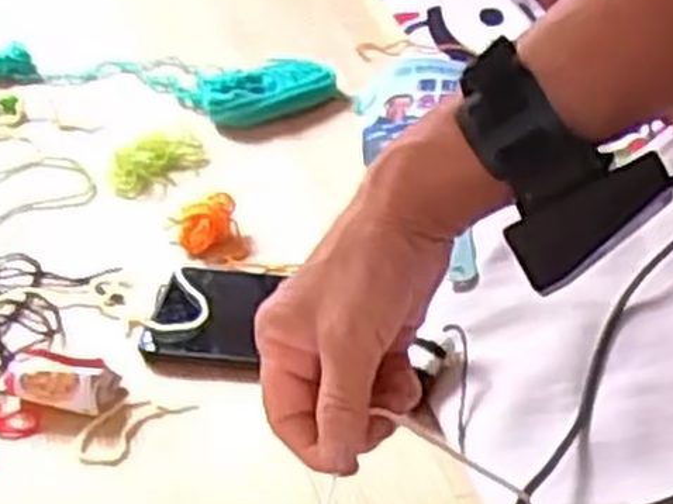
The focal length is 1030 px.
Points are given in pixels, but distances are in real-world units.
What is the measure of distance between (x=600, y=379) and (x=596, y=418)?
3.2 centimetres

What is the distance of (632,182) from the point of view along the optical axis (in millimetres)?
405

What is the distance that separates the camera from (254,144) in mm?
809

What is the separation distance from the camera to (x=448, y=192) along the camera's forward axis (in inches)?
16.47

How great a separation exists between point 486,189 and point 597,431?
19.2 cm

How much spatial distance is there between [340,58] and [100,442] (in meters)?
0.425

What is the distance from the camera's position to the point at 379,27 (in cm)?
93.8

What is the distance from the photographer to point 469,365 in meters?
0.596

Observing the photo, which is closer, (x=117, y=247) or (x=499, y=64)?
(x=499, y=64)

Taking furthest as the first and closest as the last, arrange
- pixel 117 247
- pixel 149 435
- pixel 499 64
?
pixel 117 247
pixel 149 435
pixel 499 64

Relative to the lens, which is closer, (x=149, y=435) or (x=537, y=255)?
(x=537, y=255)

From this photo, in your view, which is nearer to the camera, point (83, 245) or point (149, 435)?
point (149, 435)

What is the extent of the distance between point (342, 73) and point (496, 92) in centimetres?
49.0

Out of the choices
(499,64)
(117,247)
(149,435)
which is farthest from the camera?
(117,247)

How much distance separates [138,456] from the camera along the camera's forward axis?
584 mm

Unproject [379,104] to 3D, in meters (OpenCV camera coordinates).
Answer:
(0.036, -0.118, 0.837)

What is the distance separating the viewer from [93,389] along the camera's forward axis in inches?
23.78

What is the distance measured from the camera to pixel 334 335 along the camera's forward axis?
0.411 m

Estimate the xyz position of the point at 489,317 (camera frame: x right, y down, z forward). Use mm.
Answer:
(93, 40, 620)

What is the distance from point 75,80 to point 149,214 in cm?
20.1

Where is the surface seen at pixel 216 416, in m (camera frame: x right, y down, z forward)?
(-0.068, 0.095, 0.606)

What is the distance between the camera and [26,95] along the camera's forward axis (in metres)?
0.869

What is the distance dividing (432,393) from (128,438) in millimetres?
174
